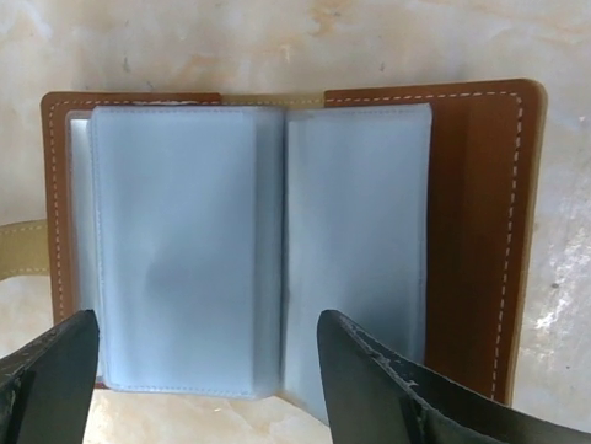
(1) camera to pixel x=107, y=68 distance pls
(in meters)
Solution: 0.186 meters or so.
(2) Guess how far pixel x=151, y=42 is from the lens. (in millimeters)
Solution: Looks like 181 millimeters.
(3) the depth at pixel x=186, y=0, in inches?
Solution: The camera is 6.9 inches from pixel x=186, y=0.
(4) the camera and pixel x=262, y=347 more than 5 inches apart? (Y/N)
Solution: Y
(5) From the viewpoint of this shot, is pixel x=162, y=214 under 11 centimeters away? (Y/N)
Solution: N
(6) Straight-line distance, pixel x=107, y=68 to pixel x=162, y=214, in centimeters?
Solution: It's about 6.8 centimeters.
